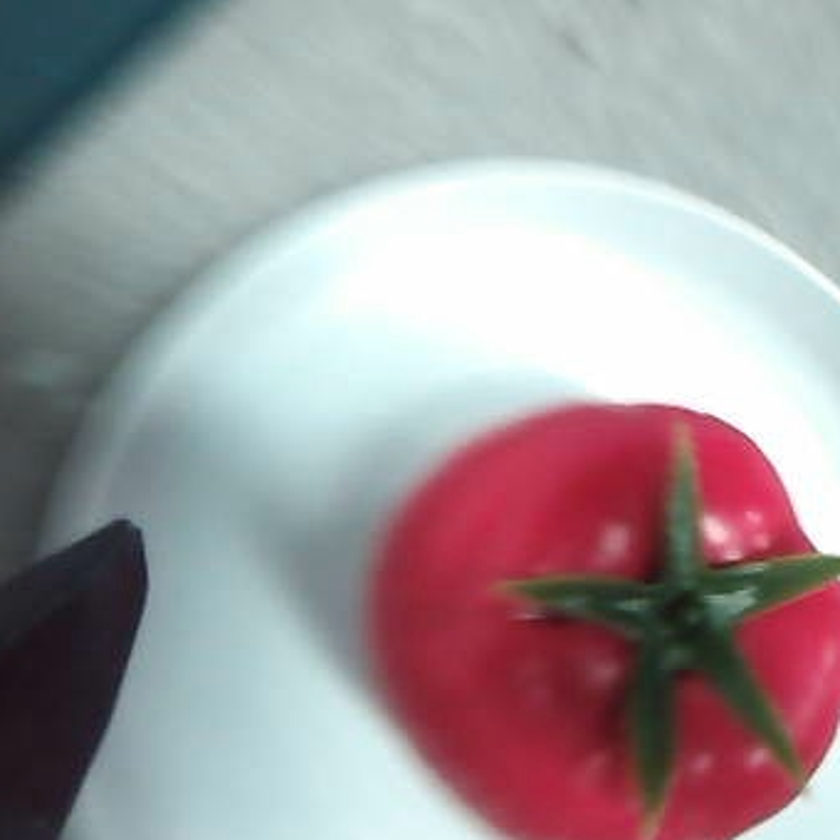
how far left or right do the fingers have to go to be in line with the tomato @ (613, 626)
[centimeters] 0.6 cm to the right.
Determine whether the white plate @ (443, 300) is within 30 cm of the end-effector fingertips. Yes.
How far must the end effector move forward until its tips are level with the tomato @ (613, 626) in centimeters? 3.3 cm.
In the wrist cam, what up/down offset separates the end effector's pointing axis from the tomato @ (613, 626) in centimeters? 3.7 cm down.
